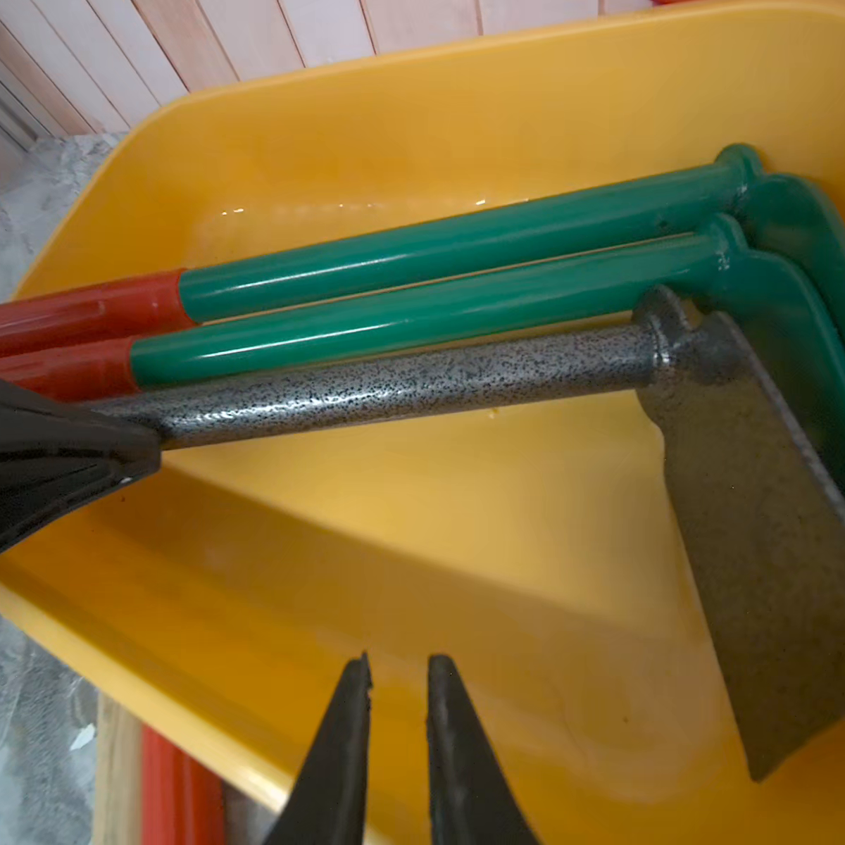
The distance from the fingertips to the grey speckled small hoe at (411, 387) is 8.4cm.
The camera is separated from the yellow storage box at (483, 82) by 20.8cm.
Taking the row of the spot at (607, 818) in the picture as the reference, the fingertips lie above it.
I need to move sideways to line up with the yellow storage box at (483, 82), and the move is 3.4cm to the right.
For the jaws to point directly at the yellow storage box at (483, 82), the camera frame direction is up.
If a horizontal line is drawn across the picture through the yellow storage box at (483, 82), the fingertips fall below it.
